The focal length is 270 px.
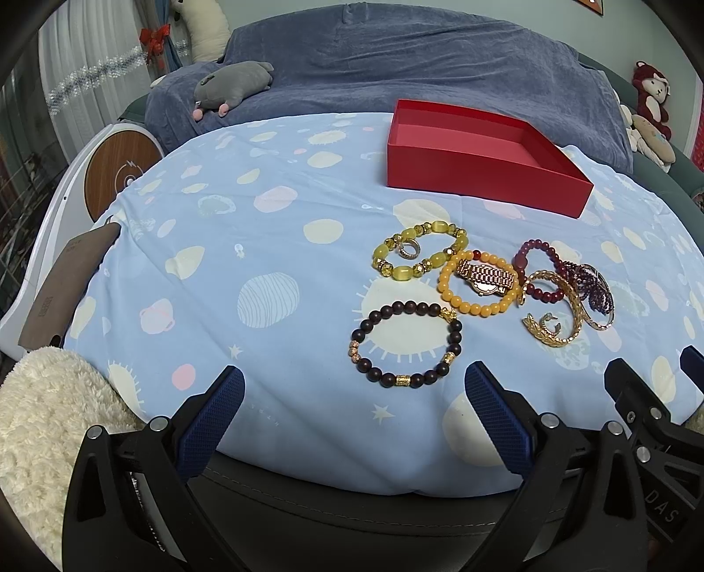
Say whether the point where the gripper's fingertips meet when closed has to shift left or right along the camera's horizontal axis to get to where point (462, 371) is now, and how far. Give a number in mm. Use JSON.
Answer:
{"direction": "right", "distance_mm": 64}

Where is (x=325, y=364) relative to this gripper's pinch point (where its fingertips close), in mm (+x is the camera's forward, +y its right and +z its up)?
(22, -15, -11)

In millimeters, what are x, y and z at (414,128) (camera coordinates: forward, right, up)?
(399, 106, 270)

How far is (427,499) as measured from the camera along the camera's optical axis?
104mm

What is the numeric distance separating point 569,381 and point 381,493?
13.6cm

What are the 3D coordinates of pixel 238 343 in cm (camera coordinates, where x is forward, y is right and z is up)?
(16.4, -7.4, -3.8)

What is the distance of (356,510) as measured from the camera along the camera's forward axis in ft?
0.34

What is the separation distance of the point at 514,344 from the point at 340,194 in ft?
0.69

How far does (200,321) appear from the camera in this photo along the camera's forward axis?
6.91 inches

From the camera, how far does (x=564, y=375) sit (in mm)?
131

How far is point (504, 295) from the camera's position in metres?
0.17

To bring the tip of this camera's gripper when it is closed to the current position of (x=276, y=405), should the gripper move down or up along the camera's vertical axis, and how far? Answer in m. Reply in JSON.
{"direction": "down", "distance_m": 0.032}

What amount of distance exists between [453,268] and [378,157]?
0.21m

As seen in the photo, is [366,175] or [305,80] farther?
[305,80]

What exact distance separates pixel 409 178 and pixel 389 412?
8.70 inches

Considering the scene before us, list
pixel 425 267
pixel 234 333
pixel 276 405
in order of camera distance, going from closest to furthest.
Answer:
pixel 276 405 → pixel 234 333 → pixel 425 267

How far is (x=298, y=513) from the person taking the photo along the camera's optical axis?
10.3cm

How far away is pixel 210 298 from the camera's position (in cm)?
18.9

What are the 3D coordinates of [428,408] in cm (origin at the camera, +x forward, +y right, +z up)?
(13.2, 4.1, -6.6)

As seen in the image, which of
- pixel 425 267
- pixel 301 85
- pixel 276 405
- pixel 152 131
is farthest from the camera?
pixel 301 85

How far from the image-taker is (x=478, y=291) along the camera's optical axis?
0.18 metres

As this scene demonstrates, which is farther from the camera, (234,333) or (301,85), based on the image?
(301,85)

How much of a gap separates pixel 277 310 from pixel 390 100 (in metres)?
0.94

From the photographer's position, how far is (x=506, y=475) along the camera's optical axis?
100 mm

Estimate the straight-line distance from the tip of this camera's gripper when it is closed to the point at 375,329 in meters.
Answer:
0.04

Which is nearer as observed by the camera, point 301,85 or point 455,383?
point 455,383
